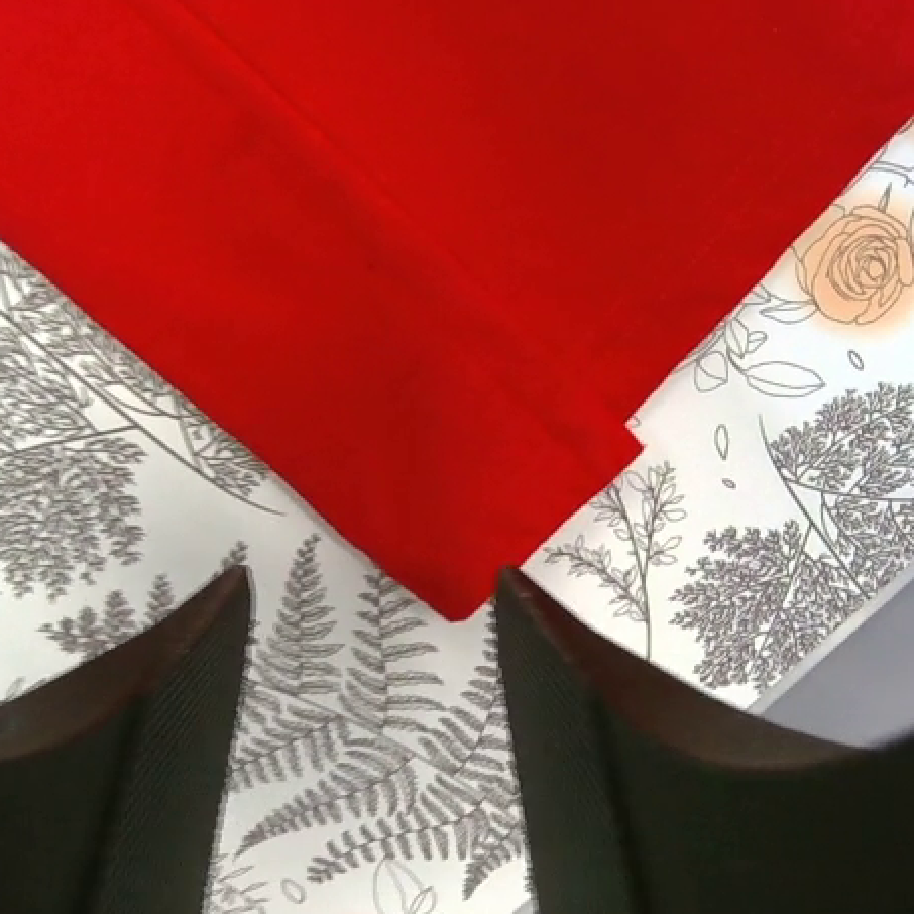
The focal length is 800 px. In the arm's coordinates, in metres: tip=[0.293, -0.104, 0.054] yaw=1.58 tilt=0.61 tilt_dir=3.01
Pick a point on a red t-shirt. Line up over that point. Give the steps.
Red t-shirt: pixel (438, 231)
Spot straight below the gripper: (355, 513)
Gap right in the image ≈ 0.019 m
Gap up in the image ≈ 0.065 m
Image right, in the arm's axes = (cos(yaw), sin(yaw)) = (cos(1.58), sin(1.58)) = (-0.009, 1.000)
Image up, in the arm's axes = (-sin(yaw), cos(yaw)) = (-1.000, -0.009)
Move = gap right × image right + gap up × image up = 0.019 × (-0.009, 1.000) + 0.065 × (-1.000, -0.009) = (-0.065, 0.018) m
New position = tip + move = (0.293, -0.104) + (-0.065, 0.018) = (0.228, -0.086) m
Distance to move = √((-0.065)² + 0.018²) = 0.067 m
Lined up already (within 0.02 m)? 0.067 ≥ 0.02, so no
